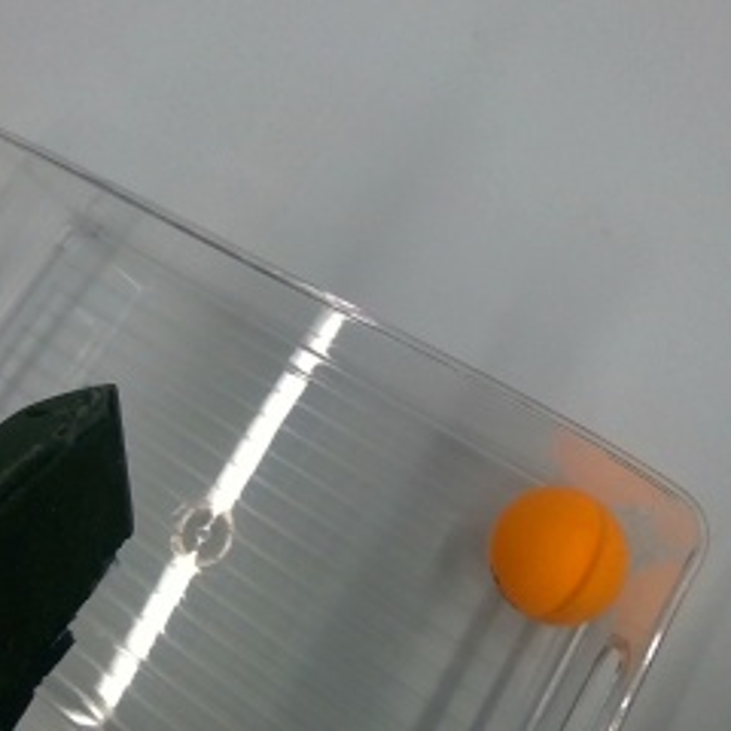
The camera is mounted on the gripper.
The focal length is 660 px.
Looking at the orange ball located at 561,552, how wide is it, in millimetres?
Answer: Approximately 38 millimetres.
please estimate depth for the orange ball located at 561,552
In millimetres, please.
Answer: Approximately 181 millimetres.
